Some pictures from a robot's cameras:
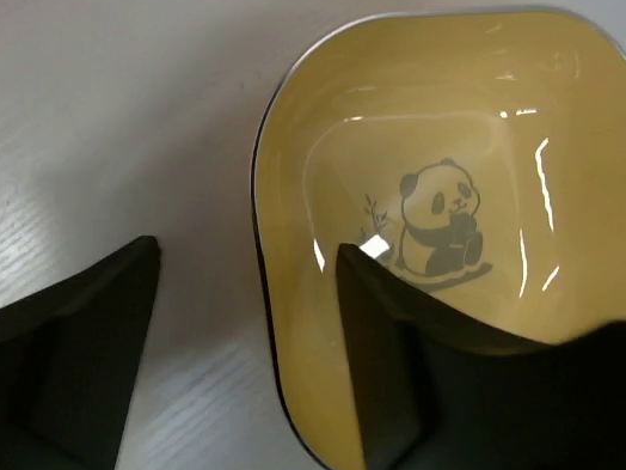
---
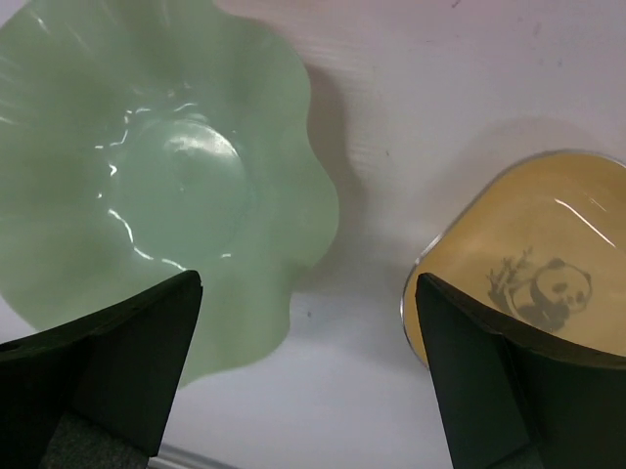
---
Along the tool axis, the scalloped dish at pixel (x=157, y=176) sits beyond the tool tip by 12.0 centimeters.
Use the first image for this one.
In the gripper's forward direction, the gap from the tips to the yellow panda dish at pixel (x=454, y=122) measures 5.2 centimeters.
